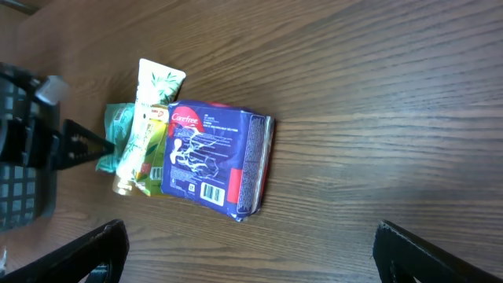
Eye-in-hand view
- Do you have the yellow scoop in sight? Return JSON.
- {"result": false}
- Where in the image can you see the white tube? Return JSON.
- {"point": [149, 110]}
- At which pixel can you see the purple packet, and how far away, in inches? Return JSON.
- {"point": [216, 160], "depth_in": 11.2}
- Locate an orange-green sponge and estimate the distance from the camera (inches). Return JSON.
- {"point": null, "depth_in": null}
